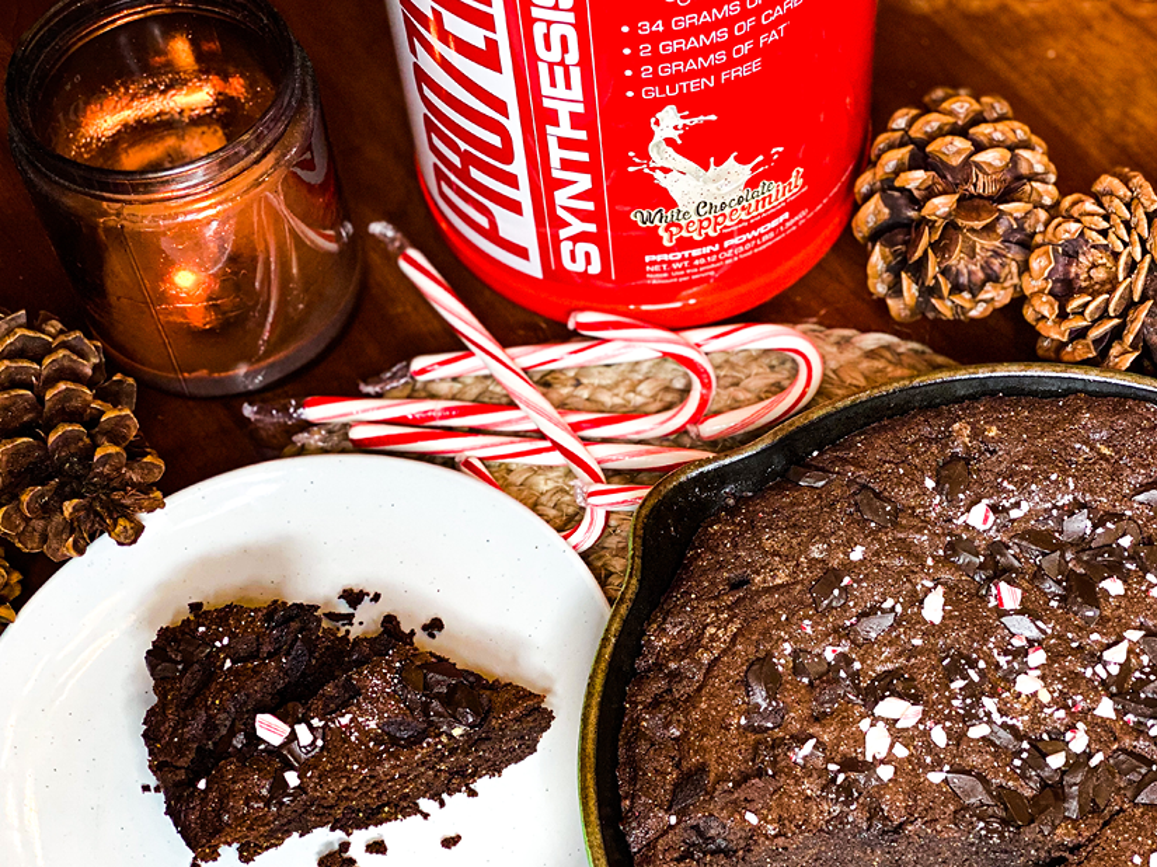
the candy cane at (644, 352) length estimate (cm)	13.0
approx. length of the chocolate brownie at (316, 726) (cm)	11.5
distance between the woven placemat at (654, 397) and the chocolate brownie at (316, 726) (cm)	16.0
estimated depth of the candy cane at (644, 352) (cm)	68.2
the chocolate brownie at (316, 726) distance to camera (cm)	59.6
